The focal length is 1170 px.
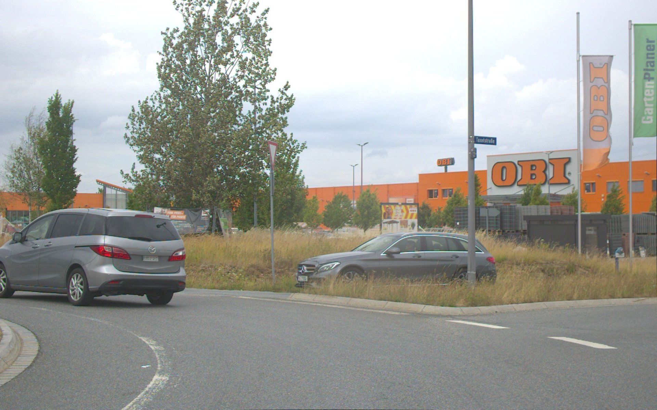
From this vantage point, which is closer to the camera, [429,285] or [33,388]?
[33,388]

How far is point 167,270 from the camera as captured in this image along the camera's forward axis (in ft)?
61.2

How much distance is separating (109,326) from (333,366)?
523cm

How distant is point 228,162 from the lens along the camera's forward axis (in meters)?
45.1

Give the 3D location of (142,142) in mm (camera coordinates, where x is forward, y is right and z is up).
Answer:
(45891, -7209, 2283)

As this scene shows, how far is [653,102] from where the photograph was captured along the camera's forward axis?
45.6 meters

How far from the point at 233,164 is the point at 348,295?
22766 millimetres

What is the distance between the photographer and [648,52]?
45574 mm

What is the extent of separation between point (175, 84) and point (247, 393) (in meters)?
36.9

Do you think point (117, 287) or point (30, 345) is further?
point (117, 287)

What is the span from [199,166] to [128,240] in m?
29.0

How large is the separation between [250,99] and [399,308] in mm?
26769

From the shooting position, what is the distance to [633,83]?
4527 cm

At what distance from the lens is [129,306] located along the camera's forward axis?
64.8ft

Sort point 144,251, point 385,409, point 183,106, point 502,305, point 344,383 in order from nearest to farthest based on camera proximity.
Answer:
point 385,409, point 344,383, point 144,251, point 502,305, point 183,106

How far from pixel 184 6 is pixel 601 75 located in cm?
1606

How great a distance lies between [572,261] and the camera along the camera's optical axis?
124ft

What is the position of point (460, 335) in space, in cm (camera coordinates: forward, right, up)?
(1517, 174, -173)

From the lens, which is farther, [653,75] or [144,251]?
[653,75]

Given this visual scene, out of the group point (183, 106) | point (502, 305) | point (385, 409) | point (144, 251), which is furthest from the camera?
point (183, 106)

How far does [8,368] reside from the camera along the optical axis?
10.6 metres

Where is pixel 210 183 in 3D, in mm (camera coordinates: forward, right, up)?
(44992, -4454, 671)

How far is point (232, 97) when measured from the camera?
46.6 metres
